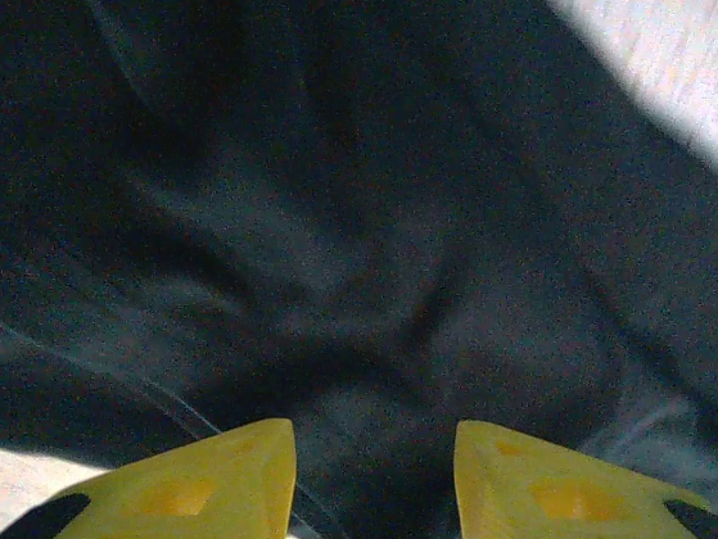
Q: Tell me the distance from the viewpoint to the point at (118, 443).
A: 16.7cm
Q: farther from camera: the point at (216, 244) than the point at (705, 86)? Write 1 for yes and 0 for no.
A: 0
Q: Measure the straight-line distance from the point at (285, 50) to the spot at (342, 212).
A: 5.1cm
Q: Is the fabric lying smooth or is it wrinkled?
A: Wrinkled
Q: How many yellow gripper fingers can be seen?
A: There are two yellow gripper fingers.
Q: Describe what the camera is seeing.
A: A large piece of dark cloth fills most of the view, with a visible seam or edge line at the lower left. Parts of a pale surface show at the upper right and lower left corners. The two yellow fingers of the gripper are at the bottom, and the picture is somewhat blurry and grainy.
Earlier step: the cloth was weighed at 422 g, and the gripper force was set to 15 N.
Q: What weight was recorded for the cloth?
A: 422 g
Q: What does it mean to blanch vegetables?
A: Boil briefly, then cool in ice water
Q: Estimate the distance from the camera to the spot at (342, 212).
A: 16.2cm
